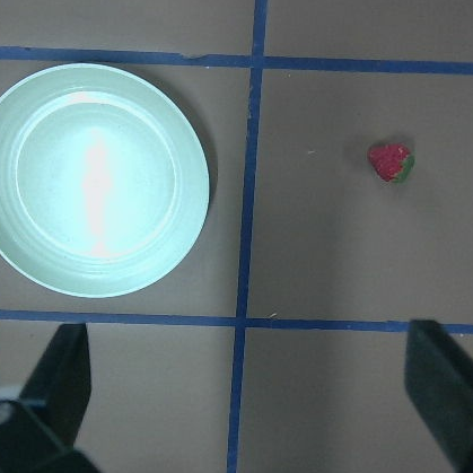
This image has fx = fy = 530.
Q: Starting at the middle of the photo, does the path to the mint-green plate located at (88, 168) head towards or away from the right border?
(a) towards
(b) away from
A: b
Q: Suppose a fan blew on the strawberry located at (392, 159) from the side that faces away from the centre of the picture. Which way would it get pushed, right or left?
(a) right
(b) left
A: b
